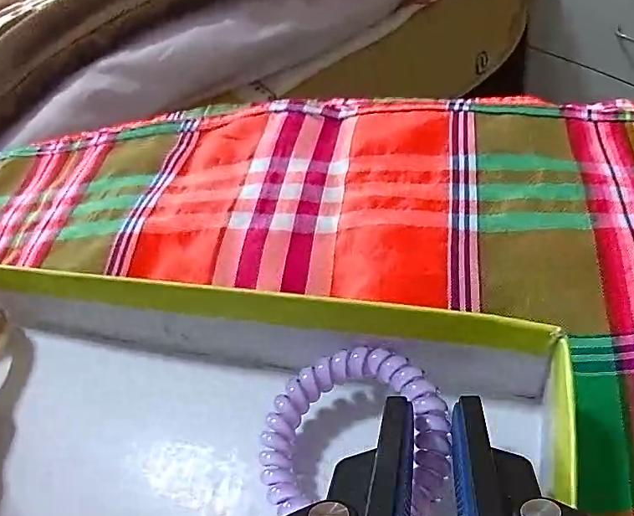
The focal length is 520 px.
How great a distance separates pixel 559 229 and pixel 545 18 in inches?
25.42

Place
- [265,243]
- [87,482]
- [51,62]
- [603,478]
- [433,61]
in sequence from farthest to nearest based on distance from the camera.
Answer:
[433,61]
[51,62]
[265,243]
[87,482]
[603,478]

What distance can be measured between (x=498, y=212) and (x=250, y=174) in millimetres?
102

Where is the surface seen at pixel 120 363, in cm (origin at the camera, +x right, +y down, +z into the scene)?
(-7.1, 3.6, 17.2)

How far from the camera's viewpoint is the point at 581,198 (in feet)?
0.581

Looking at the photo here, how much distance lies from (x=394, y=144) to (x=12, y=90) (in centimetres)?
41.1

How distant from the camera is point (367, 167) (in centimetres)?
20.6

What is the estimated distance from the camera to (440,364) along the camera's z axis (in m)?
0.135

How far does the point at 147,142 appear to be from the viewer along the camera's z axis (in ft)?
0.846

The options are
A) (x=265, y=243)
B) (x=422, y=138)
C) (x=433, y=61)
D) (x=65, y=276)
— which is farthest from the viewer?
(x=433, y=61)

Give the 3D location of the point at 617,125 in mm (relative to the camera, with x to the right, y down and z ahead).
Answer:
(136, -64, 204)

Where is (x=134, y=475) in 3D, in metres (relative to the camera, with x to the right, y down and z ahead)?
(-0.060, 0.065, 0.143)

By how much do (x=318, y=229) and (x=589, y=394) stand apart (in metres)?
0.111

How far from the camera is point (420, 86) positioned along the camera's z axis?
0.657m

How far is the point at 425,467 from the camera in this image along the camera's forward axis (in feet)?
0.376

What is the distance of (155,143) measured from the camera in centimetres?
25.5

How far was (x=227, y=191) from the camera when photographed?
213 mm

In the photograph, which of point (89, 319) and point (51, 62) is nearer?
point (89, 319)

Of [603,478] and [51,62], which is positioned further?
[51,62]

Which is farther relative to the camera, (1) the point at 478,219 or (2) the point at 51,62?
(2) the point at 51,62

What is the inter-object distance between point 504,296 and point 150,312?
0.115m

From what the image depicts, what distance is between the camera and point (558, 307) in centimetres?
15.2

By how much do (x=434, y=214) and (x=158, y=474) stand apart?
0.130 metres
